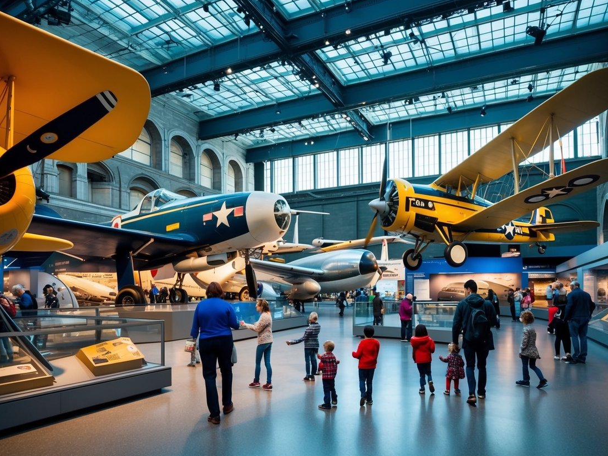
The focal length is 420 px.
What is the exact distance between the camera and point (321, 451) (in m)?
3.46

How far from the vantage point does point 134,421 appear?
4.26m

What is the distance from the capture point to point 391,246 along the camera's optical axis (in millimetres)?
31940

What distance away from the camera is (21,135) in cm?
507

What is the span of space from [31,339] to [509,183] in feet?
91.4

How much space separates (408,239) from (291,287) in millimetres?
13664

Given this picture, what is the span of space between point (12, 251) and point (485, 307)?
461 inches

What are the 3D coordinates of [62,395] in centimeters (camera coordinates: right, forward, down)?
(-245, 431, 171)

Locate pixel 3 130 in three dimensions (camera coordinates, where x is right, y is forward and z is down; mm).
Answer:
(-3480, 4932, -1129)

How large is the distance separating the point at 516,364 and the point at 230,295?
13822mm

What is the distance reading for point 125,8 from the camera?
1910 cm

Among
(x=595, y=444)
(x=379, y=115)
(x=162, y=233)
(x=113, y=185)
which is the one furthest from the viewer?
(x=379, y=115)

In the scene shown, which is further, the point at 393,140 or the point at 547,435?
the point at 393,140

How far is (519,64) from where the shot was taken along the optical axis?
62.8 ft

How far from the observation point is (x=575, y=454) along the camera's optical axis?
3341 millimetres

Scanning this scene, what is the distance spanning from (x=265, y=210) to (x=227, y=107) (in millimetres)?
22027

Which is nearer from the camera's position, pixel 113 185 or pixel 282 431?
pixel 282 431

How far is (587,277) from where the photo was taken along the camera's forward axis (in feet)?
49.7

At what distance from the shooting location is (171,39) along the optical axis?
20.6 meters

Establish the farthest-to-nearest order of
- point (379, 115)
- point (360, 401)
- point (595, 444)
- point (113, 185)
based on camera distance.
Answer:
point (379, 115) → point (113, 185) → point (360, 401) → point (595, 444)

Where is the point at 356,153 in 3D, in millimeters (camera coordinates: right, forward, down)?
(4364, 34043, -6078)

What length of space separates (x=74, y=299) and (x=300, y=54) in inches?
517

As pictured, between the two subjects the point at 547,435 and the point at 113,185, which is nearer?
the point at 547,435
